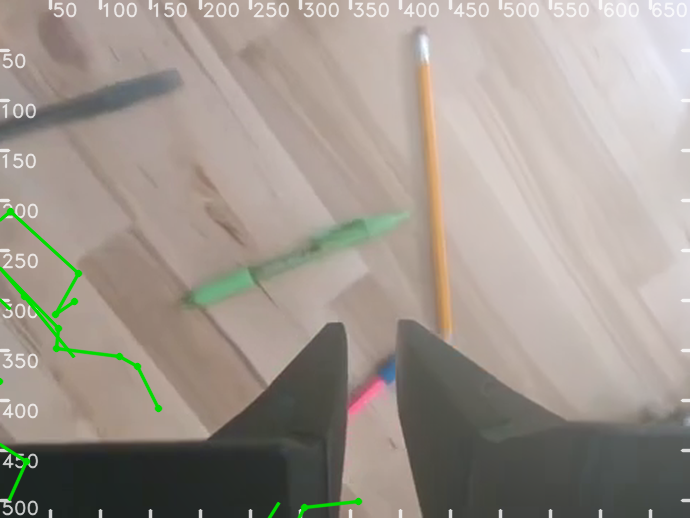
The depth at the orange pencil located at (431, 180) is 10.9 inches.
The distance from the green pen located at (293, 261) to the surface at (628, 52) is 9.6 inches.
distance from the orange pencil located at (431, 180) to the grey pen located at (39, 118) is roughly 8.7 inches
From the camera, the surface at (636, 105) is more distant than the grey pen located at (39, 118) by 2.1 inches.
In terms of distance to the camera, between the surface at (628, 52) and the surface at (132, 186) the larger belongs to the surface at (628, 52).
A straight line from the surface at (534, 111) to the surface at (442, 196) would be 3.0 inches long.
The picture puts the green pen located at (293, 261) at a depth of 10.5 inches.
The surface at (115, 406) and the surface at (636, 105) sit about 14.3 inches from each other.
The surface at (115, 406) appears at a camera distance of 10.2 inches.
